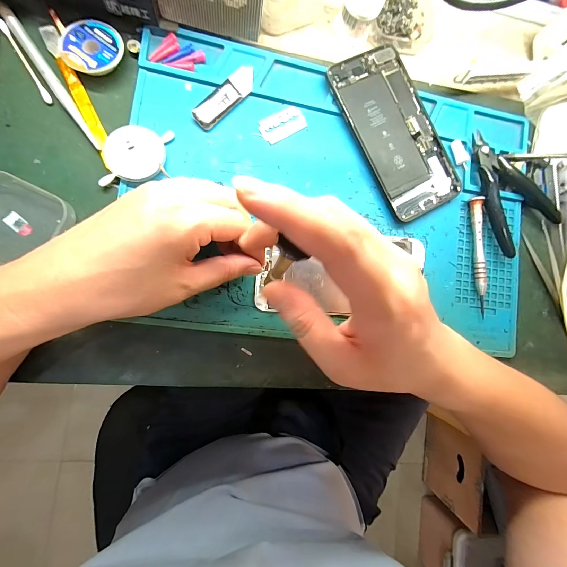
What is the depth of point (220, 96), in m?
0.22
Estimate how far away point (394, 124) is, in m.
0.24
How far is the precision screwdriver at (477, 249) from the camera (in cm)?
25.6
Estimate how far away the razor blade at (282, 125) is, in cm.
23.6
